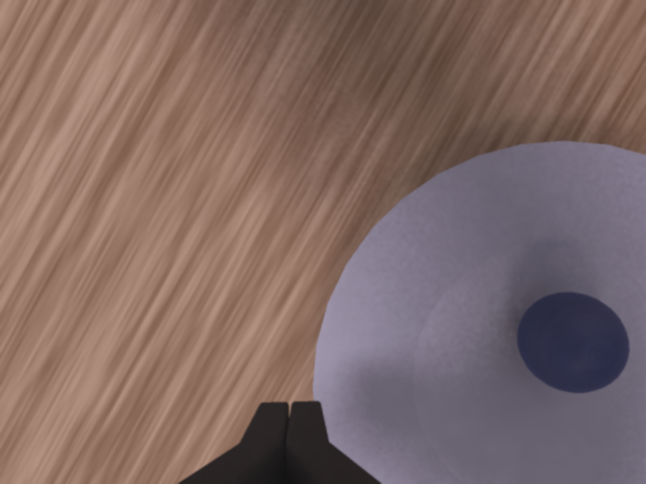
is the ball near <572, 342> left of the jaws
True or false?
False.
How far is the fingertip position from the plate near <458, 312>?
Roughly 0.117 meters.
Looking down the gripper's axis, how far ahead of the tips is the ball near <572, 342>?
Roughly 0.046 meters.
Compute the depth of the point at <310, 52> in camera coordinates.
Roughly 0.225 meters.
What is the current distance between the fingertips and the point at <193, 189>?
Roughly 0.135 meters.
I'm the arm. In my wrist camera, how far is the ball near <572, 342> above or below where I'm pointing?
0.017 meters up.
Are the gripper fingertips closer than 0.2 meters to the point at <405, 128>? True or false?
True.
